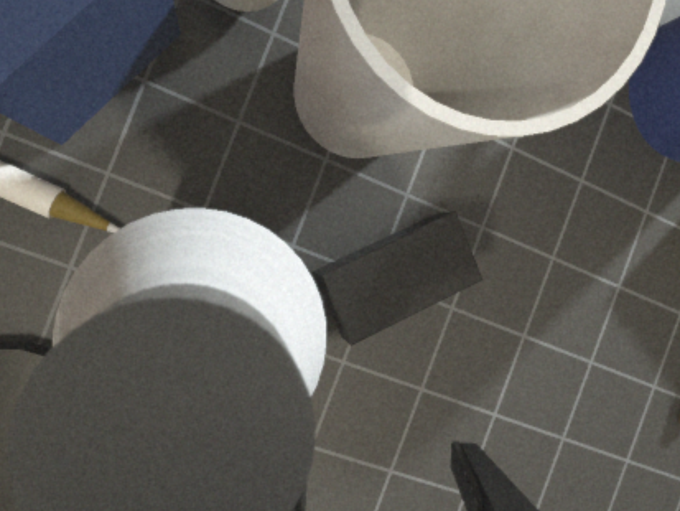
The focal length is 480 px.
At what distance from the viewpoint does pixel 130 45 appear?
15.9cm

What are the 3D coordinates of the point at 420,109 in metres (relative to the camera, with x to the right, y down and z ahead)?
(0.016, -0.028, 0.094)

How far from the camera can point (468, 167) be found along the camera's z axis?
0.714ft

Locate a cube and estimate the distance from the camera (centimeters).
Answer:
(37, 18), 11.9 centimeters

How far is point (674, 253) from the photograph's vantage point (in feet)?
0.81

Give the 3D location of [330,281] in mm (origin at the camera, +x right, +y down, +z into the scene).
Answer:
(-4, 10, 188)

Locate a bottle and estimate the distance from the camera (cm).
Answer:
[172, 398], 4.8 cm

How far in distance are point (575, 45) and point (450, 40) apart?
61 millimetres

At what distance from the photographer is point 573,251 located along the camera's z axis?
23.2 cm

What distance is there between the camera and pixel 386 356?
0.700ft

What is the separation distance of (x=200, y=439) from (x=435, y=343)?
180 mm

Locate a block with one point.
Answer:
(397, 276)

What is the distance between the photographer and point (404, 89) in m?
0.09

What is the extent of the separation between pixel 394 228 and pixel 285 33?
92 millimetres

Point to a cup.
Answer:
(470, 35)

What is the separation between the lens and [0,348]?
0.17m

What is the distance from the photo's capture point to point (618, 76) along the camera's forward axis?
104 mm

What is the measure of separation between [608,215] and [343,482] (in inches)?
6.88
